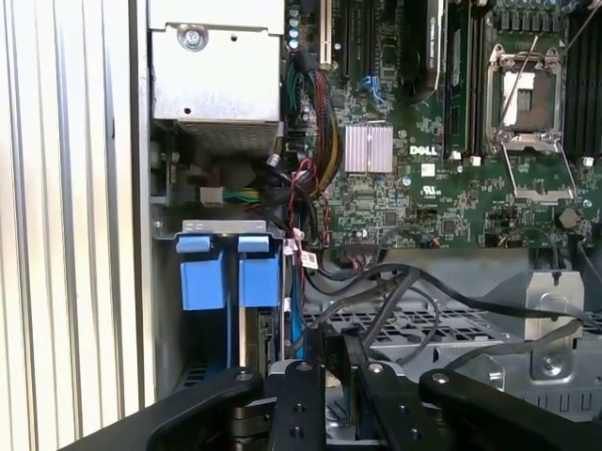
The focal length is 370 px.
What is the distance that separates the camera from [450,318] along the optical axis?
0.33 meters

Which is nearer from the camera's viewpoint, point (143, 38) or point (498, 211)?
point (143, 38)

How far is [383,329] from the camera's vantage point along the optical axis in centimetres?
30.8

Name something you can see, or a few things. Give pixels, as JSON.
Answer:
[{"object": "black wire", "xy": [404, 272]}]

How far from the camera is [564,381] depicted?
0.950 ft

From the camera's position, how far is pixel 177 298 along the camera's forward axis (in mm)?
243

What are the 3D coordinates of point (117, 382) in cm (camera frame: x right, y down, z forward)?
(-17.1, 14.2, 34.4)

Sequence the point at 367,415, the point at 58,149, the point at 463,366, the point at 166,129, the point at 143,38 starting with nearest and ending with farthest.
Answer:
the point at 367,415, the point at 143,38, the point at 166,129, the point at 463,366, the point at 58,149

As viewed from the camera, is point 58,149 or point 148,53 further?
point 58,149

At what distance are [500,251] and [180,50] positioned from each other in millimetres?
346

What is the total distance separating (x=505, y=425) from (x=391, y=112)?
0.30m

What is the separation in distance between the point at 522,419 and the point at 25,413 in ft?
1.35

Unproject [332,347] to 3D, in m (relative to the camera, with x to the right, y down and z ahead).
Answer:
(0.012, 0.042, 0.133)

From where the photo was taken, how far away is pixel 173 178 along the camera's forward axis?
21.3 centimetres

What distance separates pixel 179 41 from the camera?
180mm

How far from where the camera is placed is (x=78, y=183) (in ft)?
1.09

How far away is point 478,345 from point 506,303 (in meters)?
0.05

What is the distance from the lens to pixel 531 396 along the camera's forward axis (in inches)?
11.29
